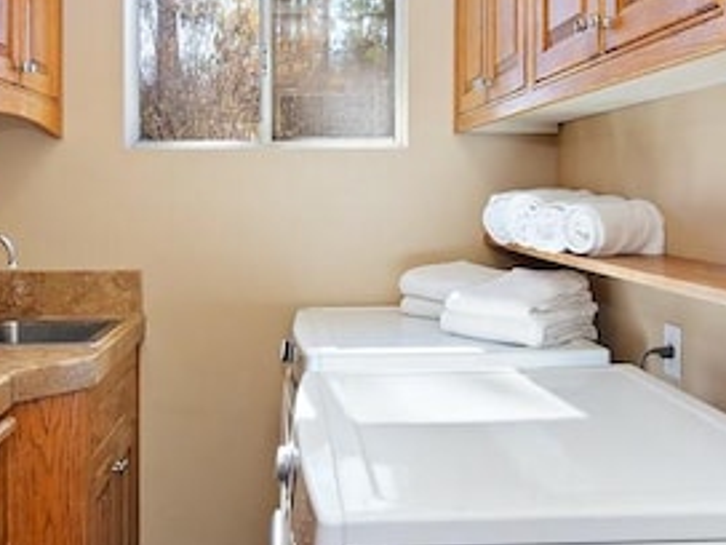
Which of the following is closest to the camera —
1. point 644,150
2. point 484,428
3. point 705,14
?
point 705,14

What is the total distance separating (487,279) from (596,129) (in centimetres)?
53

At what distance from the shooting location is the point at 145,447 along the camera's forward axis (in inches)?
117

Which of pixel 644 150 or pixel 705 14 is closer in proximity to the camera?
pixel 705 14

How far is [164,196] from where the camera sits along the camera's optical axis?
292 centimetres

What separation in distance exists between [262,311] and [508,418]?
144 cm

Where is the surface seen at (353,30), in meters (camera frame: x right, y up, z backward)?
(-0.03, 0.83, -3.01)

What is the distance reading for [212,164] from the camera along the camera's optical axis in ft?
9.59

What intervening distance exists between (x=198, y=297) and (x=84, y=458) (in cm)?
84

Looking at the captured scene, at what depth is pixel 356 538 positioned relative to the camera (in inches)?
46.5

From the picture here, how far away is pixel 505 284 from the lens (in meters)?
2.40

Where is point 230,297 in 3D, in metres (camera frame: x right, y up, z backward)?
(-0.44, -0.08, -2.96)

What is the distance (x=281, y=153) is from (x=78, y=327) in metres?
0.85

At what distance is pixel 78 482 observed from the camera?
86.9 inches

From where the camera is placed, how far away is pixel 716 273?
1.67 m

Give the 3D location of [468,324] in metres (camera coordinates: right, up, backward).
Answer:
(0.27, -0.13, -2.37)

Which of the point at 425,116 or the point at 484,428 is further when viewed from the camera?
the point at 425,116

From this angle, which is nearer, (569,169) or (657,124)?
(657,124)

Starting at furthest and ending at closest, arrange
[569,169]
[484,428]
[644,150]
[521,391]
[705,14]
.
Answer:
[569,169] → [644,150] → [521,391] → [484,428] → [705,14]

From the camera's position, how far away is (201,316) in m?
2.96

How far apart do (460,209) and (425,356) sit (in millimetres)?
923

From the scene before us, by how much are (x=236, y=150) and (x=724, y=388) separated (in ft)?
5.48

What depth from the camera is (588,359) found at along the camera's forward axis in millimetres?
2226
